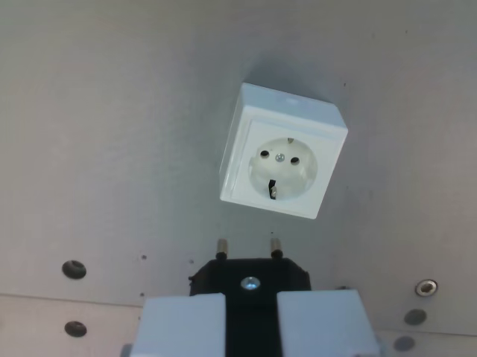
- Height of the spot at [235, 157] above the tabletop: 5 cm
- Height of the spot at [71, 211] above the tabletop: 0 cm
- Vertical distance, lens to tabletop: 29 cm
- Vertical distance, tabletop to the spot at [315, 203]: 5 cm
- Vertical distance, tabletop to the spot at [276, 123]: 5 cm
